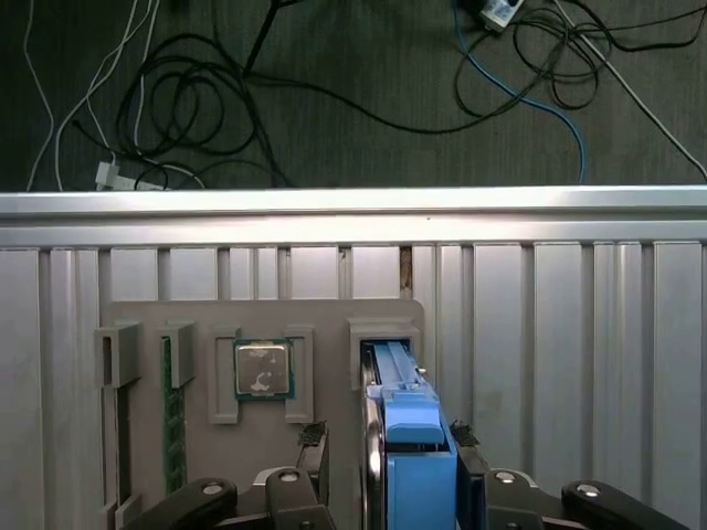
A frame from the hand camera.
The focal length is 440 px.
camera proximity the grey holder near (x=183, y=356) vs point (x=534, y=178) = grey holder near (x=183, y=356)
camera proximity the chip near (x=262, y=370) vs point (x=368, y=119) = chip near (x=262, y=370)
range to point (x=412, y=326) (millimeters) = 262
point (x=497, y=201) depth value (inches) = 11.2
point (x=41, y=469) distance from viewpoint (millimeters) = 286
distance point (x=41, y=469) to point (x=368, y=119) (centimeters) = 99.1
